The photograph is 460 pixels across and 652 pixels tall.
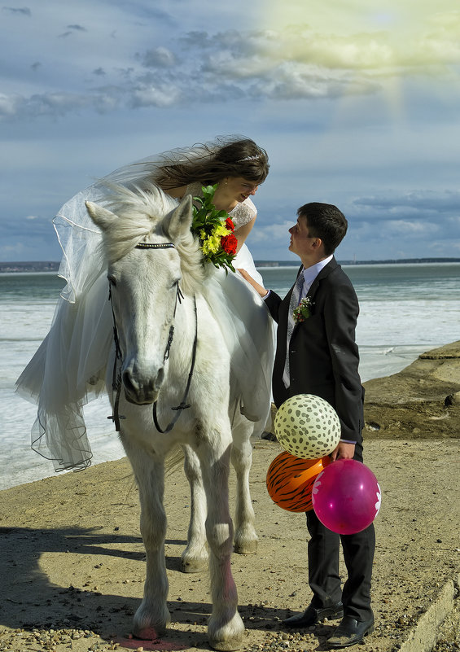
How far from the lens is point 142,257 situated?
3.02 metres

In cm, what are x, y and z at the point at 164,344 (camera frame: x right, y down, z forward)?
(-29, 8, 297)

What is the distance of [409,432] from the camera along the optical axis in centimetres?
777

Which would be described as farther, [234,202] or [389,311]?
[389,311]

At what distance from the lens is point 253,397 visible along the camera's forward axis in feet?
13.5

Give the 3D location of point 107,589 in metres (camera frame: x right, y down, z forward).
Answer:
(-0.76, 1.64, 4.20)

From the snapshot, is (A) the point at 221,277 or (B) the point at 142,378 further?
(A) the point at 221,277

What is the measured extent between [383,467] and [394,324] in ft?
48.7

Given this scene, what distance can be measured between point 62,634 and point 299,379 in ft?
6.02

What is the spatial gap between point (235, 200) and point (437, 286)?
4948 centimetres

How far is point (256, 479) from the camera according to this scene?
6.16 metres

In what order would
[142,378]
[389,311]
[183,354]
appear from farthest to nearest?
[389,311]
[183,354]
[142,378]

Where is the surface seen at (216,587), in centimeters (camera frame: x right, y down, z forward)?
(-7, 135, 349)

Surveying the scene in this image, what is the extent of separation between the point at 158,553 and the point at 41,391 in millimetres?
1524

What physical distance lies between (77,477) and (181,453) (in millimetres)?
2146

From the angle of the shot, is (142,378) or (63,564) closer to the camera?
(142,378)

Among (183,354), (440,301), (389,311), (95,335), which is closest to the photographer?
(183,354)

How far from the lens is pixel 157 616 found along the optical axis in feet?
11.8

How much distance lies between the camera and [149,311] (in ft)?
9.46

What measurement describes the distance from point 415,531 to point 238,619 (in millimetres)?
1809

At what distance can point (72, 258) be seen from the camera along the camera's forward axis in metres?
4.59

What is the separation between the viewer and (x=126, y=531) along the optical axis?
17.1 ft

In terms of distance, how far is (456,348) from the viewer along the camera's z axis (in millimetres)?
13148
